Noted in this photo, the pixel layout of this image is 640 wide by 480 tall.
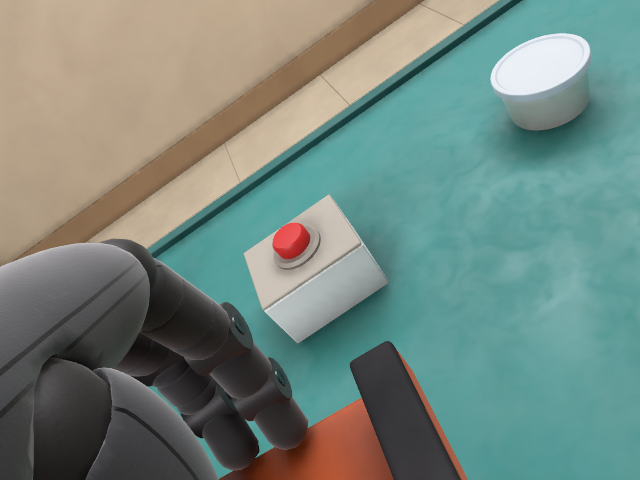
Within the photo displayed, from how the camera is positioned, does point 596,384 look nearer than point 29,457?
No

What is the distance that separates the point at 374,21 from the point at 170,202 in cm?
134.1

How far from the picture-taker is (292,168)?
29.15 inches

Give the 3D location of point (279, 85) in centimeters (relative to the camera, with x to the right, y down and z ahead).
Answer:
(-20.2, -76.9, 265.8)

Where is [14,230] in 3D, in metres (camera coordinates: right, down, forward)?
(-1.538, -0.048, 2.687)

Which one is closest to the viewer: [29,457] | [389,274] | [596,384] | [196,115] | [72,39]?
[29,457]

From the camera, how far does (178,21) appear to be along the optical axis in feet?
7.808

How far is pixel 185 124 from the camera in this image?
8.704 ft

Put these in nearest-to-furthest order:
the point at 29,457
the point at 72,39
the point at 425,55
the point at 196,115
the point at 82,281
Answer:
1. the point at 29,457
2. the point at 82,281
3. the point at 425,55
4. the point at 72,39
5. the point at 196,115

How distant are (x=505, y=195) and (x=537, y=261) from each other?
0.089m

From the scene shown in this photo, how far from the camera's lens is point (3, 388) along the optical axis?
2.69 inches

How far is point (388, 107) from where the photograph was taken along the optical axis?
71.8 centimetres

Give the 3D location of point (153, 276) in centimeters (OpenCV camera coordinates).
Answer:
(-4.2, 0.9, 13.5)

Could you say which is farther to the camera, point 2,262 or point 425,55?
point 2,262

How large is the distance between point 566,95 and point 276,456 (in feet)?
1.528

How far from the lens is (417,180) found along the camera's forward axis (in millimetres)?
597

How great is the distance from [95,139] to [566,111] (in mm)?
2447

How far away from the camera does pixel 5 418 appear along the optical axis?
6.6 cm

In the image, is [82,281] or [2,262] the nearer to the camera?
[82,281]

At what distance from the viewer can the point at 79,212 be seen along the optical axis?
2740 mm

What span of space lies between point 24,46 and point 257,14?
1007 mm

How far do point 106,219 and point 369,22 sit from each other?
1667 mm

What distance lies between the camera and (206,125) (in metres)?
2.658
